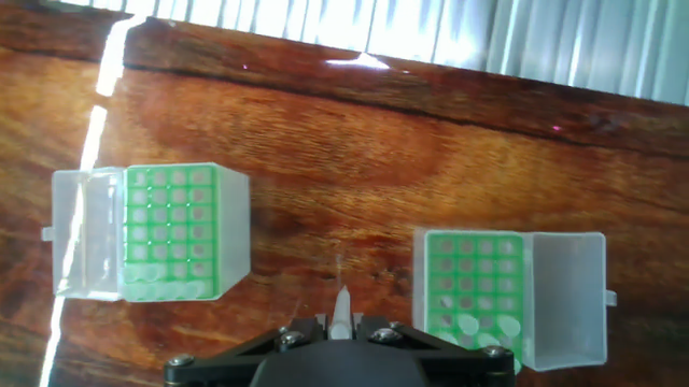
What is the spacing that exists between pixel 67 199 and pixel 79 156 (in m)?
0.106

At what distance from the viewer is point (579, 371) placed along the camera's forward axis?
22.45 inches

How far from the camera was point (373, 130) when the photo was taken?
1.899ft

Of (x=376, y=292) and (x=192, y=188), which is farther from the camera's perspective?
(x=376, y=292)

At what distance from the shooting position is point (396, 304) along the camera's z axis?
574 mm

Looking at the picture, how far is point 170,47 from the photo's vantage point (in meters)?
0.586

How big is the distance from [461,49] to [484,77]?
44 millimetres

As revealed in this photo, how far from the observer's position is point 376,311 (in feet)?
1.883

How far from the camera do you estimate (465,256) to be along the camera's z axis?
1.448ft

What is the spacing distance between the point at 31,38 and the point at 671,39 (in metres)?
0.767

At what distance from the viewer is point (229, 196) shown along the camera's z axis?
0.485 m

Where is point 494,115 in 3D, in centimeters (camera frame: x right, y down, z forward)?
(17.4, -8.7, 57.7)

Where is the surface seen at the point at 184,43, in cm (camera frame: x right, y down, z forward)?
(-19.6, -17.5, 58.6)

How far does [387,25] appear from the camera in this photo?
22.96 inches

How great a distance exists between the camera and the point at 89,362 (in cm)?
57.8

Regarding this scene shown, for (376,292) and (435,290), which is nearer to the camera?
(435,290)

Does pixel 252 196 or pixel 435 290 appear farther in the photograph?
pixel 252 196

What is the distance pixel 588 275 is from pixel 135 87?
557mm

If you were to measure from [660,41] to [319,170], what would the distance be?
0.434m

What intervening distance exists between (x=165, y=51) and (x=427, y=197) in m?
0.360

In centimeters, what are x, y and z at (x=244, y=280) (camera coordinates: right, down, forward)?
(-12.2, 10.8, 57.7)
